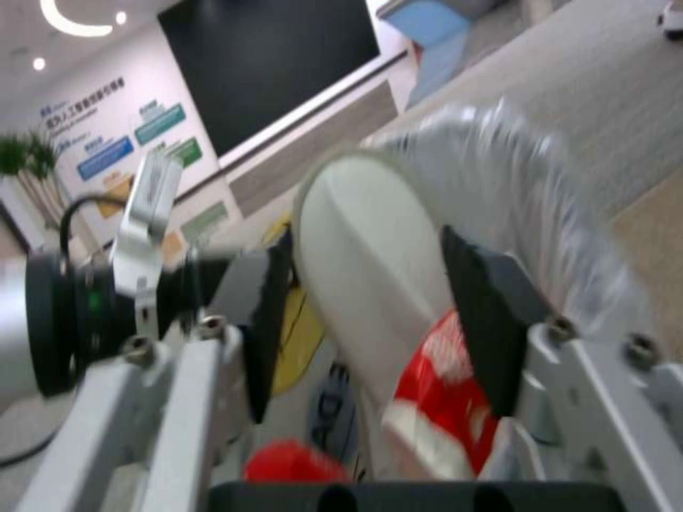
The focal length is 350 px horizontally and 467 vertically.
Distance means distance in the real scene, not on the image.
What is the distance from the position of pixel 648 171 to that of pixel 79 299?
3.594 ft

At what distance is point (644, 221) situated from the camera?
709 mm

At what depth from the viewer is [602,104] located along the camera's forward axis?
48.03 inches

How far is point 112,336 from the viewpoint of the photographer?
19.5cm

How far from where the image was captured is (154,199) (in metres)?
0.22

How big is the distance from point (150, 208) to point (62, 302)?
6.0cm

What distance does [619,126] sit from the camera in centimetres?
104.4

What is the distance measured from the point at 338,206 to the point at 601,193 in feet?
2.94

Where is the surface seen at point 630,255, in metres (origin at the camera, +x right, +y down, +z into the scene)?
(0.552, 0.002, 0.659)

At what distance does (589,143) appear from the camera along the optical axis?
41.62 inches

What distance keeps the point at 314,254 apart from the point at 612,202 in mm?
866

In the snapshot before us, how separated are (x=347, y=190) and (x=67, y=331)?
0.556 ft

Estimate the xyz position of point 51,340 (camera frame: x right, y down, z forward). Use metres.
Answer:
(-0.149, 0.033, 0.177)

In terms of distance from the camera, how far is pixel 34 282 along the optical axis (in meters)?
0.18

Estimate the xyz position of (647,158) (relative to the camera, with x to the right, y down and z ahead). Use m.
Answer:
(0.766, -0.180, 0.864)

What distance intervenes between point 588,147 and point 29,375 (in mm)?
1286

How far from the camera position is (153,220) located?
0.719ft

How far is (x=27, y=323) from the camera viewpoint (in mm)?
172
